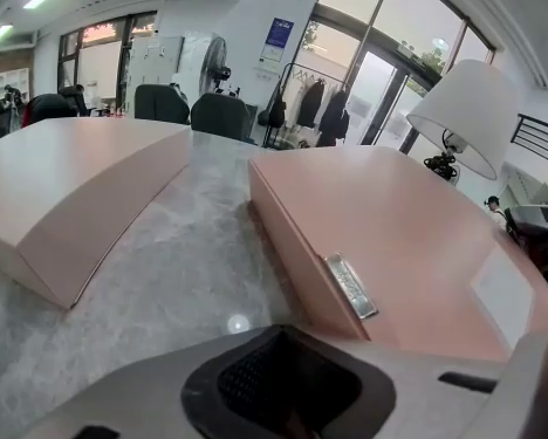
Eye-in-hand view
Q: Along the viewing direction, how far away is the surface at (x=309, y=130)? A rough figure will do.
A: 2.8 metres, roughly.
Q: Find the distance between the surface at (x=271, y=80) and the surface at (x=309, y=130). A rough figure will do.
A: My estimate is 1.0 metres.
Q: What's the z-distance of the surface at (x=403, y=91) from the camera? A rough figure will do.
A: About 2.4 metres from the camera.
